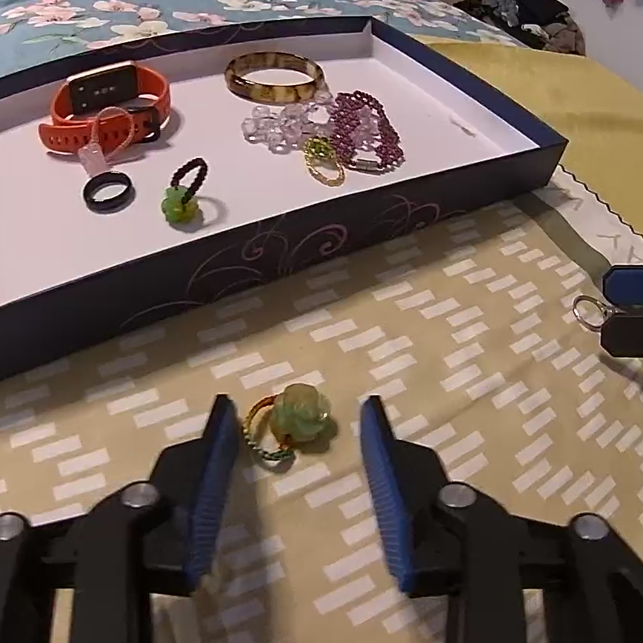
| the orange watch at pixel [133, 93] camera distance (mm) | 233 |
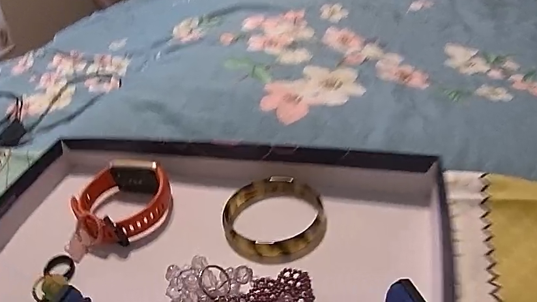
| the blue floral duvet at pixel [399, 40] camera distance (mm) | 705 |
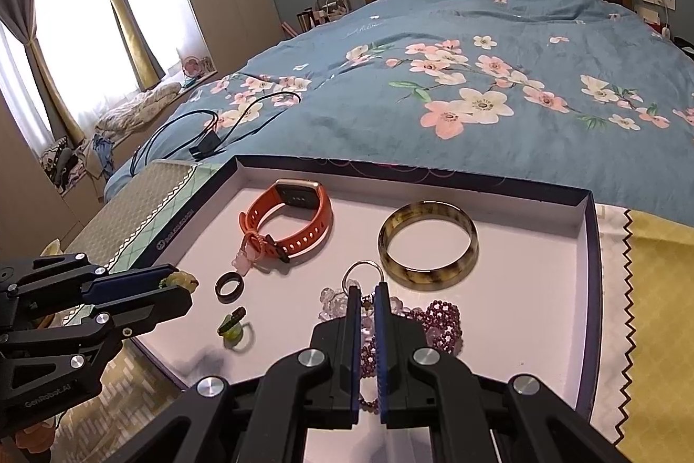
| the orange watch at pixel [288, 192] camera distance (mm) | 245 |
